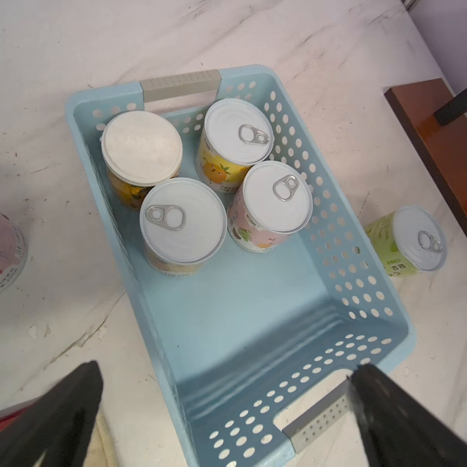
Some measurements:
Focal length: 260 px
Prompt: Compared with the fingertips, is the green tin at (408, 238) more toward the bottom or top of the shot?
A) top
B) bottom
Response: A

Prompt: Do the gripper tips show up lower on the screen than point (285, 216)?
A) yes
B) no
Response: A

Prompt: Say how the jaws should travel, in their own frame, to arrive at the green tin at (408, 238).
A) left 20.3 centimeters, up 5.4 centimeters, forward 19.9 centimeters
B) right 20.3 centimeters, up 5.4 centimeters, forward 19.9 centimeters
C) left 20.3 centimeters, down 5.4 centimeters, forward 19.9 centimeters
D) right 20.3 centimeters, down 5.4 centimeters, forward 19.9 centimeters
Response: D

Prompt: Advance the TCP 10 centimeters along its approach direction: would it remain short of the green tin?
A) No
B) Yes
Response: B

